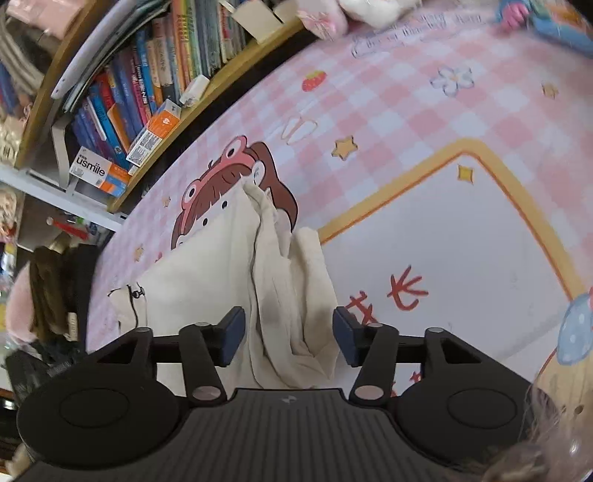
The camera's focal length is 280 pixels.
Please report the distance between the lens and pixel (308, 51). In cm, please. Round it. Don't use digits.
forty-one centimetres

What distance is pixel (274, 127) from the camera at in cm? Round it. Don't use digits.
thirty-eight centimetres

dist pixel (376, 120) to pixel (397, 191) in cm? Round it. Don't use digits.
ten centimetres

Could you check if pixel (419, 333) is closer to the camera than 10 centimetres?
no

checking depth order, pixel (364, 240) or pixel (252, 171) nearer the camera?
pixel (364, 240)

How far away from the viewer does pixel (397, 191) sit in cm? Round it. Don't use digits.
twenty-two centimetres

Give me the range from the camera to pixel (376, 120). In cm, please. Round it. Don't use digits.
twenty-six centimetres

